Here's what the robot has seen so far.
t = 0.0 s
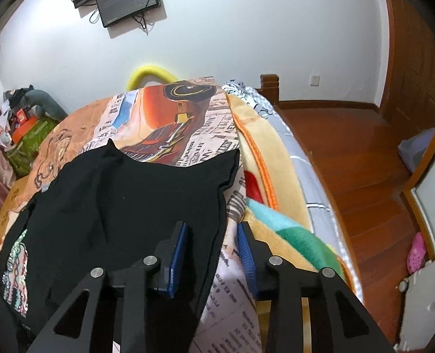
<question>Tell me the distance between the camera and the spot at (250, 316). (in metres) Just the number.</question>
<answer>0.074</answer>
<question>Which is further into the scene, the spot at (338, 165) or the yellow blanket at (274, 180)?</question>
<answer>spot at (338, 165)</answer>
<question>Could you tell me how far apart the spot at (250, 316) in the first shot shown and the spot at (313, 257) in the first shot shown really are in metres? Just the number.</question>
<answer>0.070</answer>
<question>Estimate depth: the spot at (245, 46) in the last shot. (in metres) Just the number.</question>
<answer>0.968</answer>
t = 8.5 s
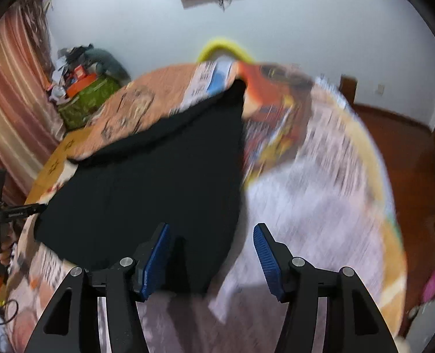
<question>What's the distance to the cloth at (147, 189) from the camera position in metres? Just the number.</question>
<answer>0.207</answer>
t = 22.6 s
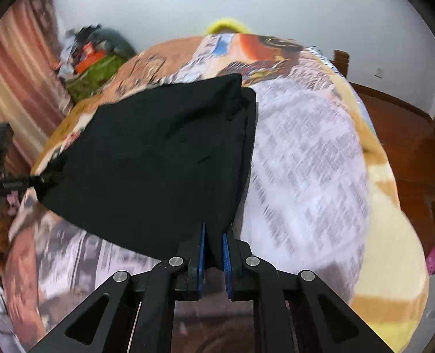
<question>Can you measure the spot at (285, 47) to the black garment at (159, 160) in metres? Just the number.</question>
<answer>0.494</answer>
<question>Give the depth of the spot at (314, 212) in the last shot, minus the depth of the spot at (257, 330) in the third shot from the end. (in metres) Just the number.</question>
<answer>0.042</answer>
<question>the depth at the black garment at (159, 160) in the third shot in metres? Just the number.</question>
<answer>0.159</answer>
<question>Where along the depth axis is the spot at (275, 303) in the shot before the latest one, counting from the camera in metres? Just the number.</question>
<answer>0.104</answer>
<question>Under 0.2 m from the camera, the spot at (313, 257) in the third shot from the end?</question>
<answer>Yes</answer>
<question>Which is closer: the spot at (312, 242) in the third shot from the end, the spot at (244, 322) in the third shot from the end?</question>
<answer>spot at (244, 322) in the third shot from the end</answer>
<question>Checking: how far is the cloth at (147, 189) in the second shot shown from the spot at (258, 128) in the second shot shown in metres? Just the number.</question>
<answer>0.169</answer>
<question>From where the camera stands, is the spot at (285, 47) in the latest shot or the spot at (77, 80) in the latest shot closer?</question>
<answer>spot at (285, 47) in the latest shot</answer>
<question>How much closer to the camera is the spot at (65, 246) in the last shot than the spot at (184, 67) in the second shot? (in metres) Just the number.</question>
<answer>0.432</answer>
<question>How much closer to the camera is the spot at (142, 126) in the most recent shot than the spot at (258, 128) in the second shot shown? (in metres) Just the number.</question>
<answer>0.059</answer>
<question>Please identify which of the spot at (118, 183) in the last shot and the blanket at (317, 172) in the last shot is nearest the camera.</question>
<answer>blanket at (317, 172) in the last shot</answer>
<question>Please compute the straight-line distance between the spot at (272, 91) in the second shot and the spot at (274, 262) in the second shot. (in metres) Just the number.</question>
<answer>0.394</answer>
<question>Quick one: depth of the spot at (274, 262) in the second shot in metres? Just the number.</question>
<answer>0.077</answer>
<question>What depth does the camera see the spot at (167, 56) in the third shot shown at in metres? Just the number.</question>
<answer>0.501</answer>
